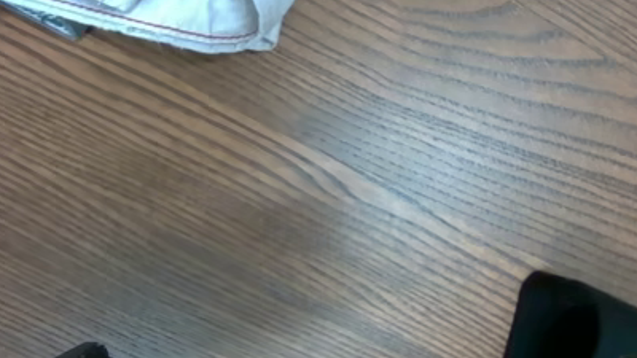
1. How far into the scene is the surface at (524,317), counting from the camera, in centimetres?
About 28.5 centimetres.
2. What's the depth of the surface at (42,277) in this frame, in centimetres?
About 27.1 centimetres.
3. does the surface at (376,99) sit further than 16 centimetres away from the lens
Yes.
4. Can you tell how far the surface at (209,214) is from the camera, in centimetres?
About 27.4 centimetres.
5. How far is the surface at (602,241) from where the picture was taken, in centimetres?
About 28.6 centimetres.
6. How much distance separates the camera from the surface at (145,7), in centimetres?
About 22.2 centimetres.
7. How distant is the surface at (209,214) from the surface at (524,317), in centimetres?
About 18.5 centimetres.
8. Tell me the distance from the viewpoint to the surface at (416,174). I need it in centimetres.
About 27.9 centimetres.
